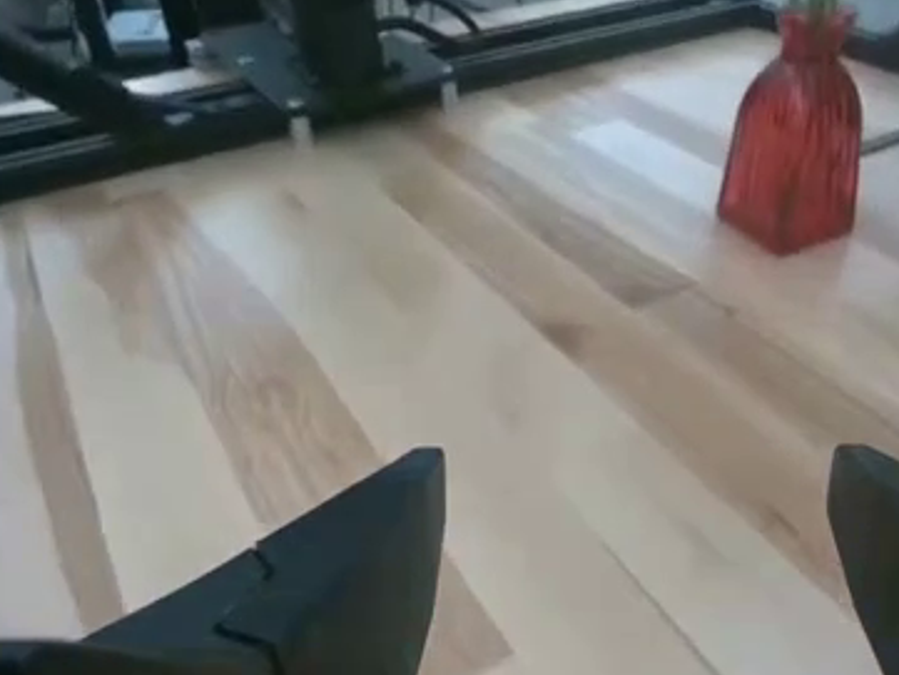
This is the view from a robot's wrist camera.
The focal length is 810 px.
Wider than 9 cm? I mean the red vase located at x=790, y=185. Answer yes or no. No.
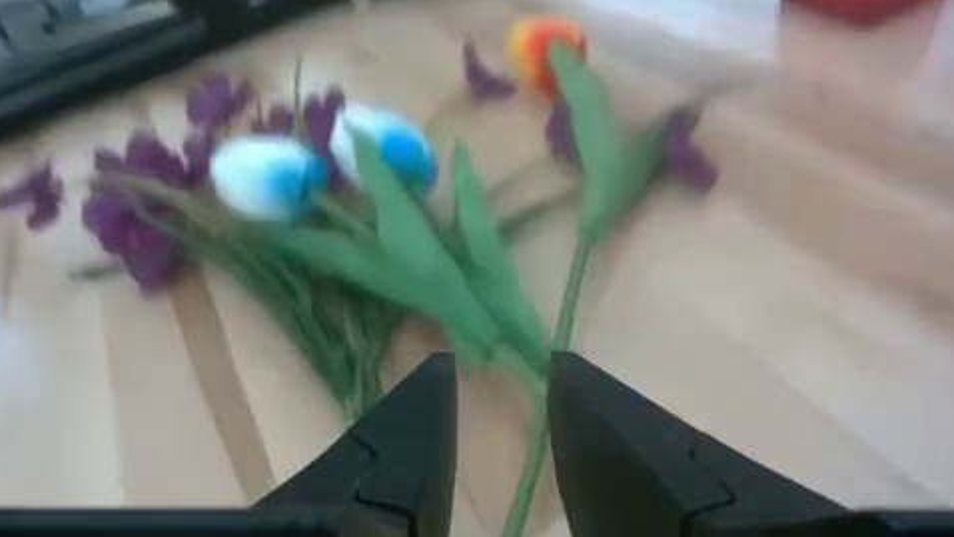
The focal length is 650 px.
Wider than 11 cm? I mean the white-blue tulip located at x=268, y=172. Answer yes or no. No.
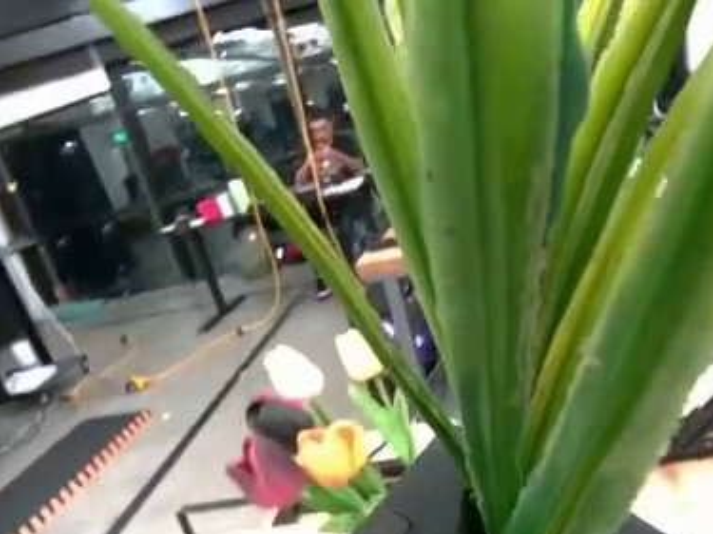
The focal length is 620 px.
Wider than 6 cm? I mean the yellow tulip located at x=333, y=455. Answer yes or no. No.
